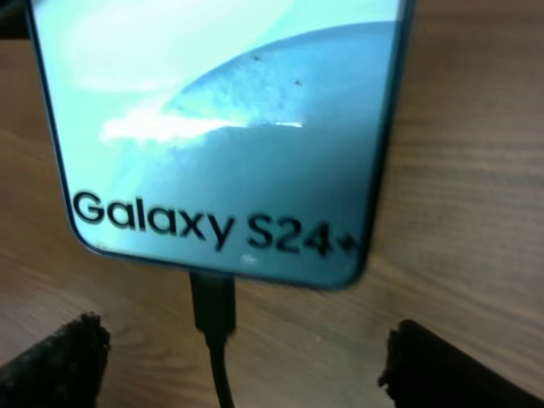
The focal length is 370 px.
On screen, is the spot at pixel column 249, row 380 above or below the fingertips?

below

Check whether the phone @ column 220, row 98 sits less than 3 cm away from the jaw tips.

no

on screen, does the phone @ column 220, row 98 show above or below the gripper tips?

above

